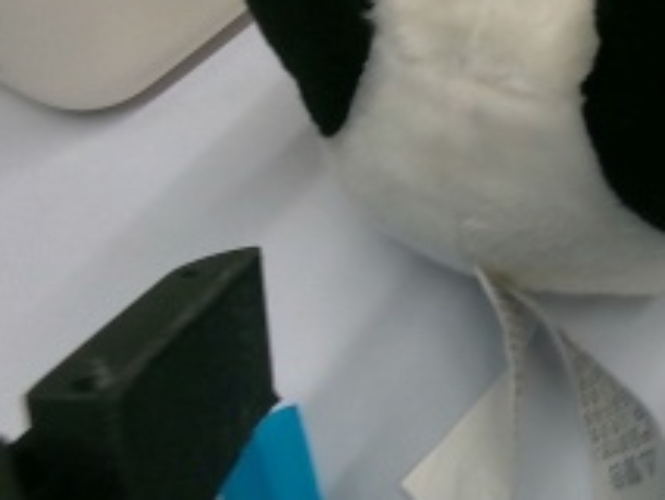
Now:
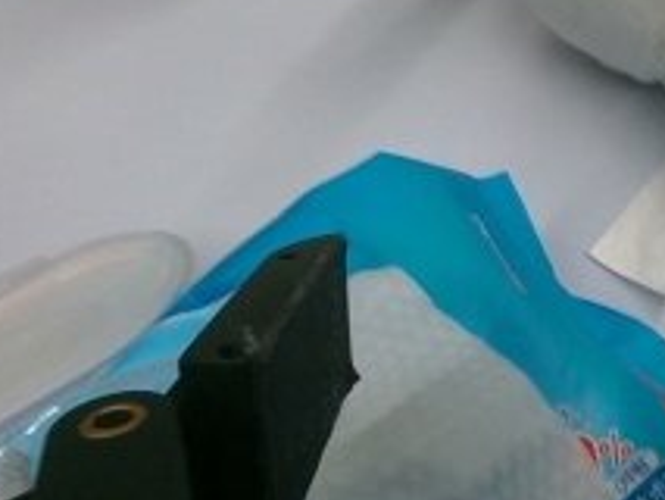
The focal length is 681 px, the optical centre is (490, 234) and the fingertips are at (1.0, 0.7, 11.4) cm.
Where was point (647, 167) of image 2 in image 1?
[476, 378]
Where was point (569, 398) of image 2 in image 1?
out of view
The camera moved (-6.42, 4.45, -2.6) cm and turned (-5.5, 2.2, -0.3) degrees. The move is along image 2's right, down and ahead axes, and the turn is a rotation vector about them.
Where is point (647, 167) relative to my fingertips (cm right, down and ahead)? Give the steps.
Same point in image 1: (476, 378)
Lens distortion: small
Without the rotation = (476, 378) rotated by (5.5, -2.2, 0.3) degrees = (450, 311)
Shift in x = 450 − 647 = -197 px
Pixels from centre = 450 − 490 = -40 px
Depth = (focal length × move right − pixels from centre × move ahead) ÷ shift = (681 × (-6.42) − (-40) × (-2.6)) ÷ (-197) = (-4372.02 − 104) ÷ (-197) = -4476.02 ÷ (-197) = 22.7 cm
Right of the camera = (x − centre x) × depth ÷ focal length = (647 − 490) × 22.7 ÷ 681 = 5.2 cm
Down from the camera = (y − centre y) × depth ÷ focal length = (167 − 234) × 22.7 ÷ 681 = -2.2 cm
Offset = (right, down, depth) − fingertips = (5.2, -2.2, 22.7) − (1.0, 0.7, 11.4) = (4.2, -2.9, 11.3) cm
If I closed now, would that point be between the fingertips? no
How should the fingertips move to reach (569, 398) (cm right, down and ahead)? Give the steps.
Same point in image 1: out of view, so can't triangulate
Depth ≈ 12.5 cm
Right of the camera = (x − centre x) × depth ÷ focal length = (569 − 490) × 12.5 ÷ 681 = 1.5 cm
Down from the camera = (y − centre y) × depth ÷ focal length = (398 − 234) × 12.5 ÷ 681 = 3.0 cm
Offset = (right, down, depth) − fingertips = (1.5, 3.0, 12.5) − (1.0, 0.7, 11.4) = (0.5, 2.3, 1.1) cm
If I closed now, would that point be between the fingertips? no
